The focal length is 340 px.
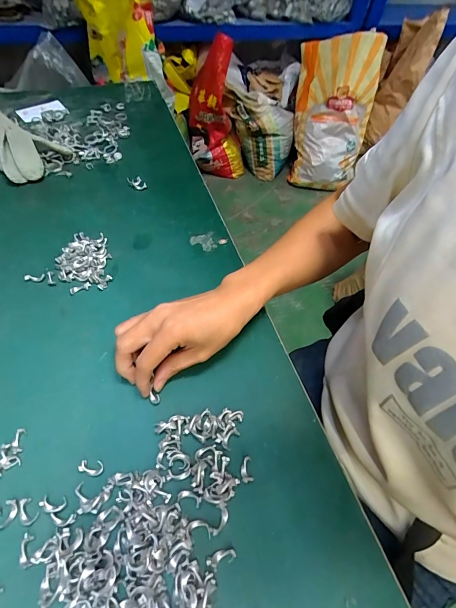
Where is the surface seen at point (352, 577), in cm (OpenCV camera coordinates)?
(9.0, 19.7, 24.5)

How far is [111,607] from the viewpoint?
0.732ft

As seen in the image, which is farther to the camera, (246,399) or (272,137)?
(272,137)

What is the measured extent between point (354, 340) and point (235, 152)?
1604 millimetres

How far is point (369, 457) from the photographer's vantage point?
12.85 inches

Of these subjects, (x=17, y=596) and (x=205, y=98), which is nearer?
(x=17, y=596)

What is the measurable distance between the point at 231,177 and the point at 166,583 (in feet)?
6.01

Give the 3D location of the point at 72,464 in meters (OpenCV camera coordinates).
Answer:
(-0.125, 0.129, 0.274)

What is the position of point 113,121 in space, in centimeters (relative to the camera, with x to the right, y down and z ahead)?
(-19.5, -31.0, 58.0)

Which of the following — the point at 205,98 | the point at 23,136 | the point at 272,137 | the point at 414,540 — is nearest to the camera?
the point at 414,540

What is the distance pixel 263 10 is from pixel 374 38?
1.680ft

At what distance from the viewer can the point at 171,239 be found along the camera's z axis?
1.425ft

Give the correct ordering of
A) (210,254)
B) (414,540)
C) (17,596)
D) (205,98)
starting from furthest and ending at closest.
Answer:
1. (205,98)
2. (210,254)
3. (414,540)
4. (17,596)

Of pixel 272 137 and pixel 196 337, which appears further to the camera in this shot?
pixel 272 137

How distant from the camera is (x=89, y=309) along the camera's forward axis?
1.190 feet

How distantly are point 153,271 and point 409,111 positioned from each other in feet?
0.94

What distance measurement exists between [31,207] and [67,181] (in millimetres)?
65

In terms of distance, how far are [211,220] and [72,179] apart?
0.21 m

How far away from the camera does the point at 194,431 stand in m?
0.29

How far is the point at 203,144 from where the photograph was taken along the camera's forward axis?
5.366 feet

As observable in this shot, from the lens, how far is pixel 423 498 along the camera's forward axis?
28.2cm

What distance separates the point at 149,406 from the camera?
1.004 ft

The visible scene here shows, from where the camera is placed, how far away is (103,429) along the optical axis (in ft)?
0.96
